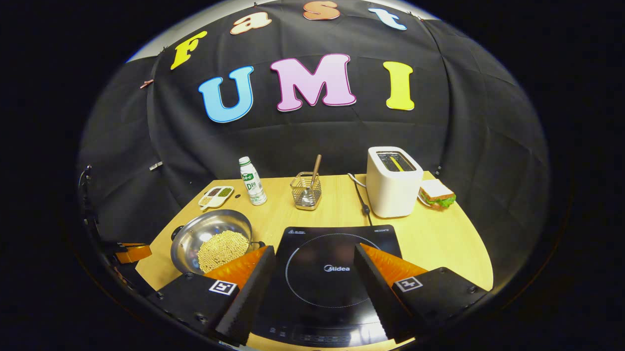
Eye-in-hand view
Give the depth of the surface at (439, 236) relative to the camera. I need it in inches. Measured from the camera, the surface at (439, 236) is 11.6 inches away.
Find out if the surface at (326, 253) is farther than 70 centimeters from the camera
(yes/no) no
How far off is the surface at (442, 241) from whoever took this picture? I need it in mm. In camera coordinates, the surface at (442, 241) has a depth of 277 millimeters.
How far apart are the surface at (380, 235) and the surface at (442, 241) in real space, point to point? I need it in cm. A straight line from the surface at (380, 235) to the surface at (442, 241) would be 19.2 centimeters long.
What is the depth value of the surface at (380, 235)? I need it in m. Along the camera's viewing axis, the surface at (380, 235) is 0.319 meters out.
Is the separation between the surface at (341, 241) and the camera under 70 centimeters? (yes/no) yes
